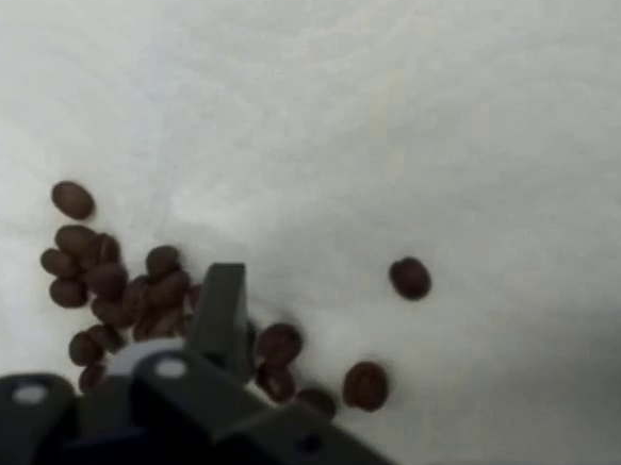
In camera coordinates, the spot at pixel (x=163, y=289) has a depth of 7 inches.
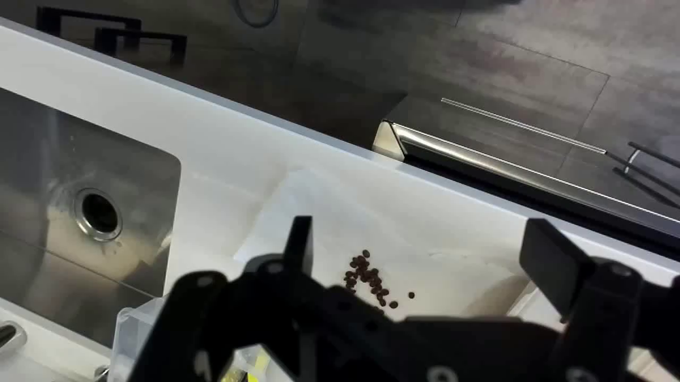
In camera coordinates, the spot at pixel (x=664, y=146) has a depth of 42 inches.
